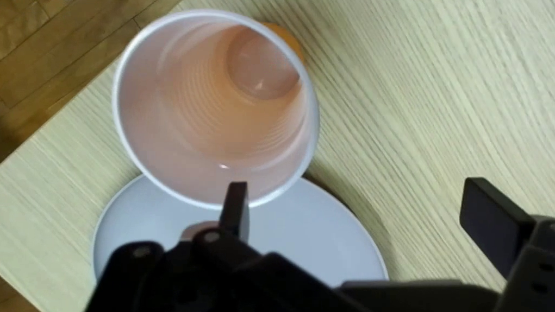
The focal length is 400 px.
Give the depth of the cup seen at (217, 116) relative to the camera. Tell me briefly. Answer: Estimated at 9.7in.
Tell me whether point (39, 81) is closer to the camera than the plate seen at (305, 231). (yes/no) Answer: No
Compare the depth of point (418, 176) and point (547, 259); which is closer to the camera? Tell me briefly. Answer: Point (547, 259), I think.
